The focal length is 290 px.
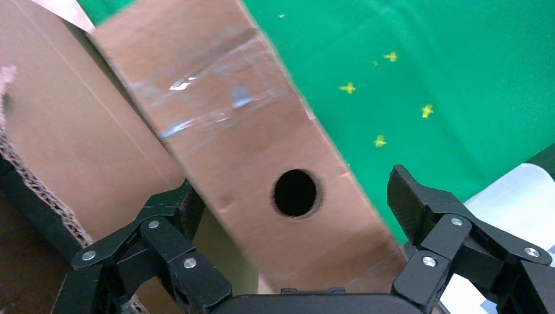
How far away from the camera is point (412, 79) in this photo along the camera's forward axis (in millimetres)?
327

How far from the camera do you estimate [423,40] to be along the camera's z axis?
32.2 cm

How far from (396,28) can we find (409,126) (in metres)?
0.112

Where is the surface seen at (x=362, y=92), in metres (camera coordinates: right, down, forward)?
(0.096, -0.078, 0.325)

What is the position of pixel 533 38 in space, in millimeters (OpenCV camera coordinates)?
(298, -143, 330)

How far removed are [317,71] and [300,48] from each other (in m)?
0.032

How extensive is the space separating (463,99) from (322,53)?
17.6 centimetres

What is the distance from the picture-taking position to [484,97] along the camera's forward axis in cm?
33.5

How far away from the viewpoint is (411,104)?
33.0 centimetres

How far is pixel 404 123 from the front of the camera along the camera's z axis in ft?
1.092

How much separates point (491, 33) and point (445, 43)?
0.187 ft

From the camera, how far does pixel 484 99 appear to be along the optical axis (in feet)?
1.100

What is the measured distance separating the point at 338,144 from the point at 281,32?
140 millimetres

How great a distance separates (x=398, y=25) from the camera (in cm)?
31.8

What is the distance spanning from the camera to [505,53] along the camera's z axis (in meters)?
0.330

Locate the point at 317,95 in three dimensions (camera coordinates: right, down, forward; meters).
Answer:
(0.045, -0.074, 0.322)

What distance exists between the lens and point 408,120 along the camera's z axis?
13.10 inches

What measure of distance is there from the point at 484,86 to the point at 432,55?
7.4cm
